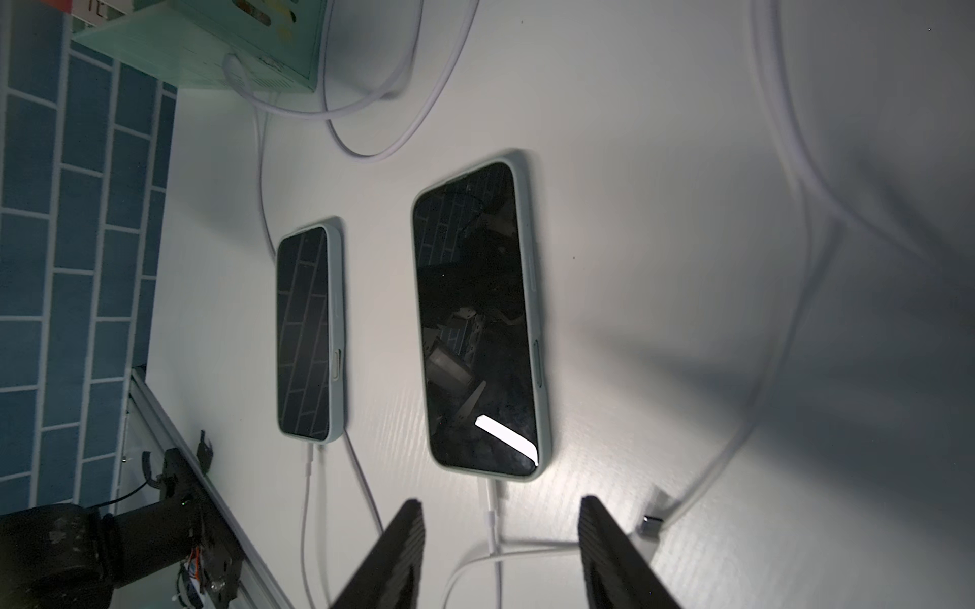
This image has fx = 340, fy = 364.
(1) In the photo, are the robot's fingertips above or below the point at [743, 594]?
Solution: above
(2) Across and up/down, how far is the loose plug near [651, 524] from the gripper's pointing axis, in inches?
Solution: 2.6 in right, 1.8 in down
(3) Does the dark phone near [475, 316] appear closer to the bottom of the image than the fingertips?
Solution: no
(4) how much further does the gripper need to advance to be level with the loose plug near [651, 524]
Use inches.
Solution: 1.0 in
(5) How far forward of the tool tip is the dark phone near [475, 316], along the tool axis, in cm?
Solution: 9.8 cm
